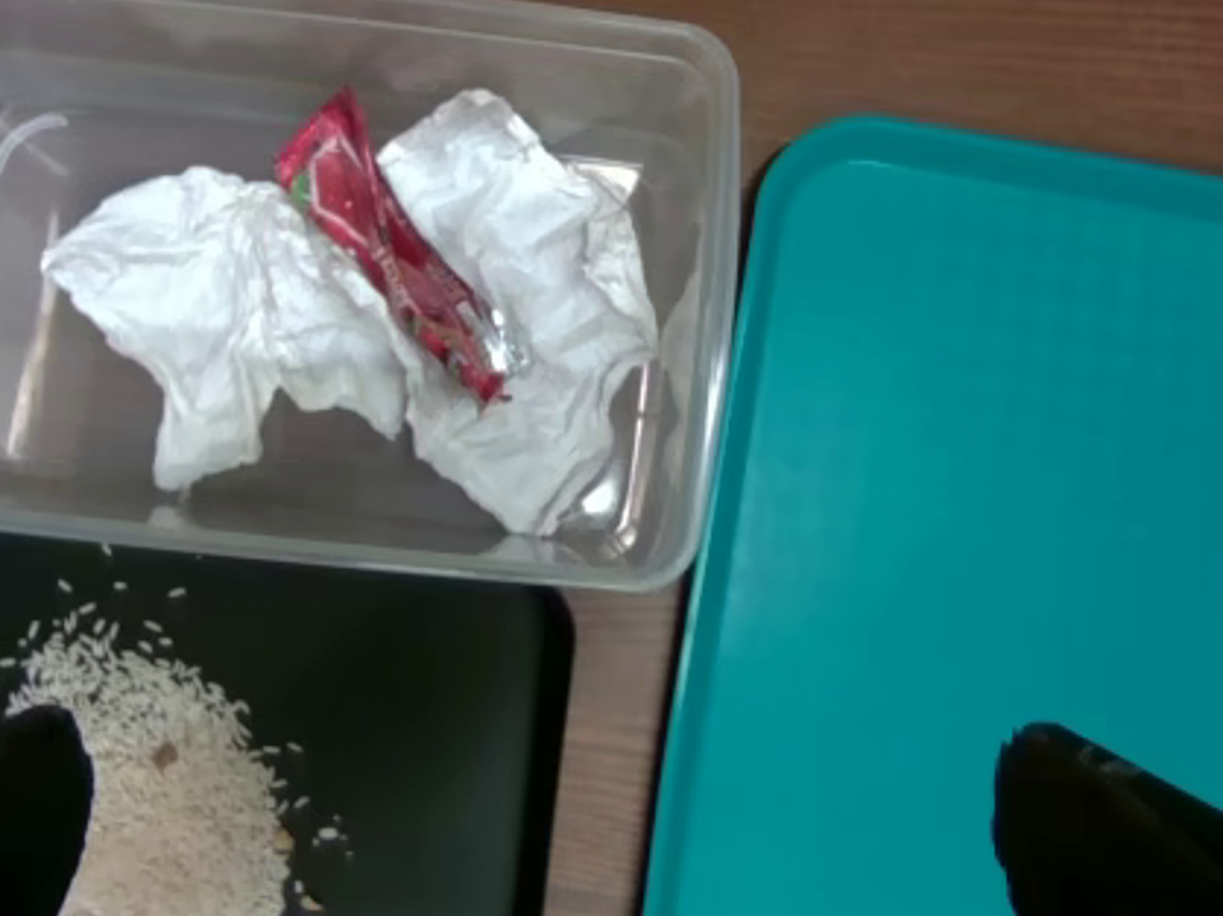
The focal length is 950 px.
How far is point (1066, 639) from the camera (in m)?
0.400
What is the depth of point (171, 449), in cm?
37.9
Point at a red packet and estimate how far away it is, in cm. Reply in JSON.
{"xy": [332, 182], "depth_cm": 36.3}
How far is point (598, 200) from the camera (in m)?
0.386
